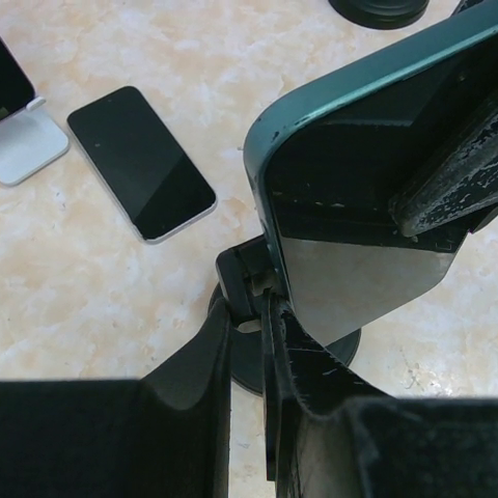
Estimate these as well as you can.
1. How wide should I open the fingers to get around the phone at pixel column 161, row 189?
About 7 cm across.
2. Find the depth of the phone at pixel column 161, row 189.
That's 37 cm.
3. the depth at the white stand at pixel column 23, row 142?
That's 38 cm.
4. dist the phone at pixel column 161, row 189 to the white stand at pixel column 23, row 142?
Around 13 cm.
